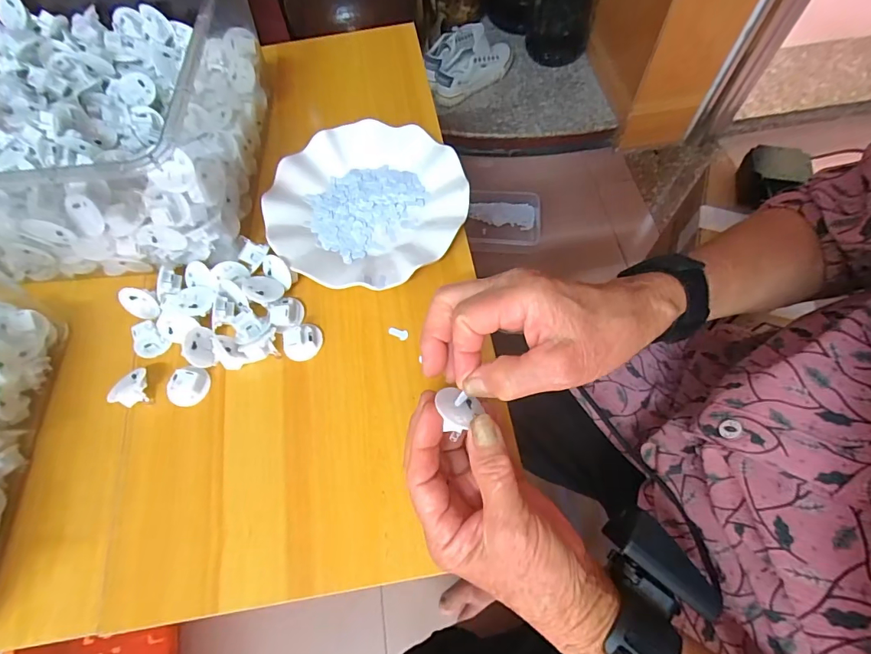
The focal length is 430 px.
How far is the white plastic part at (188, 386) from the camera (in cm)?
34.6
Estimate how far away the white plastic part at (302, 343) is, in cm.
35.3
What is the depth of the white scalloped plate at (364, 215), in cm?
40.3
